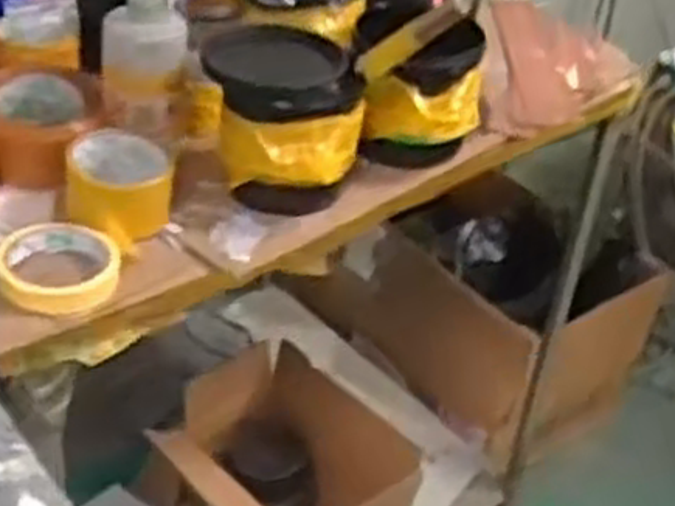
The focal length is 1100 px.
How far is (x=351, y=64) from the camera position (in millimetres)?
931

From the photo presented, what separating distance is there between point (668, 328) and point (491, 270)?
423mm

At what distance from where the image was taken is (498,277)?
2.070 meters

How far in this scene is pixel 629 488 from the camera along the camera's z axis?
183.1 cm

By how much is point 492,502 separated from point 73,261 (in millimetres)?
1042

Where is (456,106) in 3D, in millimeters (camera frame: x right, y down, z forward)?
(107, -132, 1000)

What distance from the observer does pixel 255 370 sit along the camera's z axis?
4.799 feet

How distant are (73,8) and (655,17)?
5.506 feet

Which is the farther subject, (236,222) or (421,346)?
(421,346)

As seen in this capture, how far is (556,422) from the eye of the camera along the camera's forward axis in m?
1.912

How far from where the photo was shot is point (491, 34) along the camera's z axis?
4.233 ft

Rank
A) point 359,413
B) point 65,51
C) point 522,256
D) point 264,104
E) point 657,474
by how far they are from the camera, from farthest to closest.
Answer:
point 522,256 > point 657,474 > point 359,413 > point 65,51 > point 264,104

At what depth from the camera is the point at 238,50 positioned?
944 millimetres

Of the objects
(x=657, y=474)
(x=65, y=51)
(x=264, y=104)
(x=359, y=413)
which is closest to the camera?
(x=264, y=104)

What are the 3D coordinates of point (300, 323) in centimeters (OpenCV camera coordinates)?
(-6.4, 12.2, 189.7)

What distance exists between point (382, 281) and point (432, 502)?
1.343 ft

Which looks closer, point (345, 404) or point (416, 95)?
point (416, 95)

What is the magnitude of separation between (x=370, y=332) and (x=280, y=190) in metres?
1.060

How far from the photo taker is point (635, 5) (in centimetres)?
245.5

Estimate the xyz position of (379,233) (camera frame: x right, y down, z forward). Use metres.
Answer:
(0.073, -0.034, 1.943)

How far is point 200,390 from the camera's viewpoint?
1459 millimetres

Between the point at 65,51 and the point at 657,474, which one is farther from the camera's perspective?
the point at 657,474

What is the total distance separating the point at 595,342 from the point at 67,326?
1.274 m
